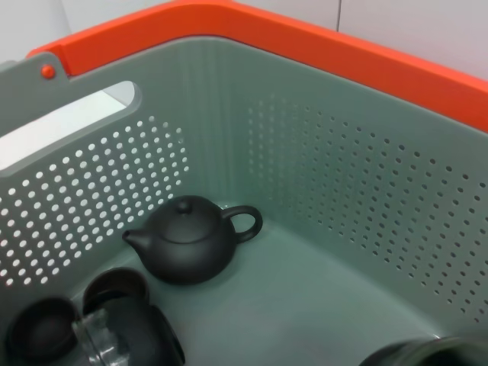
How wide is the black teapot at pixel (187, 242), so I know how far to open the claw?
9.0cm.
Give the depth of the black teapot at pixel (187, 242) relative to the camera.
35.4cm.
